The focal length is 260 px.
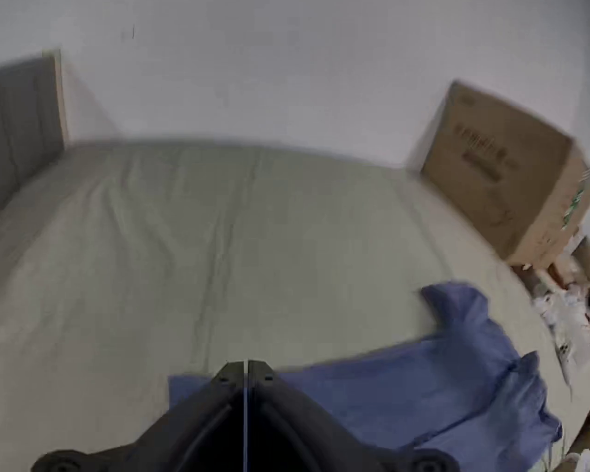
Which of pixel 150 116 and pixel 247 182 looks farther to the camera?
pixel 150 116

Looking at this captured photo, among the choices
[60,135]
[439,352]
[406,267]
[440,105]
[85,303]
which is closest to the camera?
[85,303]

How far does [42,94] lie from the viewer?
0.459 meters

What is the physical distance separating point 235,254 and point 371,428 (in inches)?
12.60

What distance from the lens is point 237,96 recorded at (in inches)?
31.95

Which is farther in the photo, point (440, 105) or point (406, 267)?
point (440, 105)

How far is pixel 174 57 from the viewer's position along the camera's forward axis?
66.9 centimetres

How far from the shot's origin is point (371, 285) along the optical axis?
44.0 centimetres

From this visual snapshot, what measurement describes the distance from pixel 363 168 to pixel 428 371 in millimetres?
738

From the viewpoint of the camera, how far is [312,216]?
566 millimetres

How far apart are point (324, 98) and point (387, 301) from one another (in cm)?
75.8

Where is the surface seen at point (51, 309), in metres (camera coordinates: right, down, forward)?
(-0.325, 0.097, 0.241)

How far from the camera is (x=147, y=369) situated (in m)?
0.235

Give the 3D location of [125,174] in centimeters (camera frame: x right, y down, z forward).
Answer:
(-41.2, -16.3, 55.0)

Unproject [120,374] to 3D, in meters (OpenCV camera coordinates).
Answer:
(-0.187, 0.154, 0.219)

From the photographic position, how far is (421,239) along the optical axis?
62.4cm

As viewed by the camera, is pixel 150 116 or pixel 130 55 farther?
pixel 150 116

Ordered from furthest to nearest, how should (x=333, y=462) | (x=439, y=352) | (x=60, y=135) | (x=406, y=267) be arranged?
(x=60, y=135) → (x=406, y=267) → (x=439, y=352) → (x=333, y=462)

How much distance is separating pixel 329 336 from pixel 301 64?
846mm

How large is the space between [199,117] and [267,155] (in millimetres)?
290

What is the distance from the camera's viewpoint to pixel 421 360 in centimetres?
34.1

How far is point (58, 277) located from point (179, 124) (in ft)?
2.316

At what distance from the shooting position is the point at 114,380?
21.0 cm
